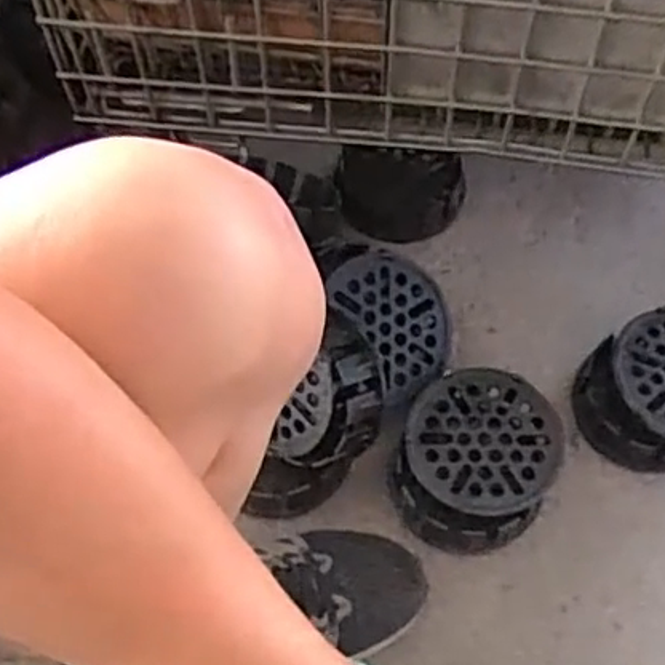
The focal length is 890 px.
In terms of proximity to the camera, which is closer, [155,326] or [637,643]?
[155,326]

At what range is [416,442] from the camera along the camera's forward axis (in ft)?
2.46

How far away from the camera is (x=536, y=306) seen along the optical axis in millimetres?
871

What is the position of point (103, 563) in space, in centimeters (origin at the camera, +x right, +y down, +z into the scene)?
(-6.8, 6.9, 26.5)

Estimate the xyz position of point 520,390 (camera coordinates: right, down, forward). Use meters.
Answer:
(0.165, 0.051, 0.773)

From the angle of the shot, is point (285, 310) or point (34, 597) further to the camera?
point (285, 310)

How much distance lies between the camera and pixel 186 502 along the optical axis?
289mm

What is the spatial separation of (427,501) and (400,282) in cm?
19.6

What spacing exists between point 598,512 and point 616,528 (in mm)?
20

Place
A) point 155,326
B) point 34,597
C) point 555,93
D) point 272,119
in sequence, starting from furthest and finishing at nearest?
1. point 272,119
2. point 555,93
3. point 155,326
4. point 34,597

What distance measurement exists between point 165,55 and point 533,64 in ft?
1.06

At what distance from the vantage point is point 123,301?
0.31 metres

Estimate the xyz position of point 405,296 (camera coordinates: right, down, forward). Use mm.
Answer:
(66, -32, 799)

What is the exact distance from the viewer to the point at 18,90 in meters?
0.89

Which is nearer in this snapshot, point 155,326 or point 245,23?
point 155,326

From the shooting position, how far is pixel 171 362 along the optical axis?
321 millimetres

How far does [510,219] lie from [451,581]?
1.214 ft

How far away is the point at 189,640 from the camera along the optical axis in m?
0.29

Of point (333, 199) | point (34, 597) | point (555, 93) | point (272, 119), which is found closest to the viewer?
point (34, 597)

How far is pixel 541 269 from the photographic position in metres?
0.88

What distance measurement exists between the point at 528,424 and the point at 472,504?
0.09m

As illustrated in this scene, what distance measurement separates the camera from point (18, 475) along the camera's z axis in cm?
24.7

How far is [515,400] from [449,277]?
0.538ft
